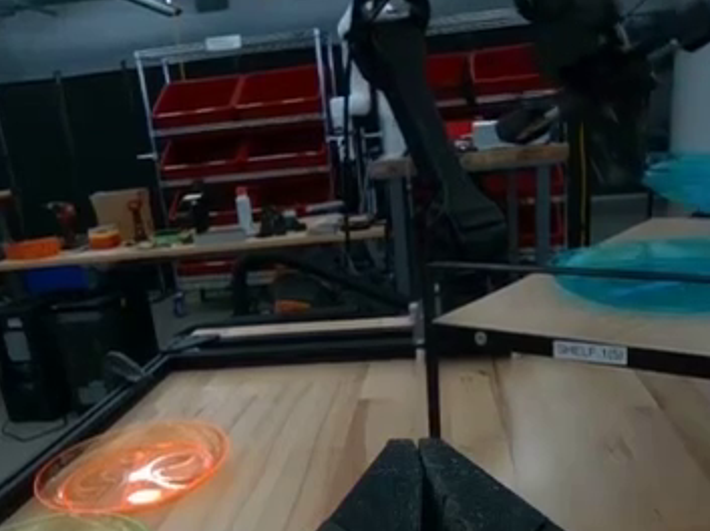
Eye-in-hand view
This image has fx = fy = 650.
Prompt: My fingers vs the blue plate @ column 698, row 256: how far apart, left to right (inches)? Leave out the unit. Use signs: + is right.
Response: 7.3

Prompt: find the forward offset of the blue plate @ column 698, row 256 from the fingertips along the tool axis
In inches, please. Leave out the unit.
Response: 11.2

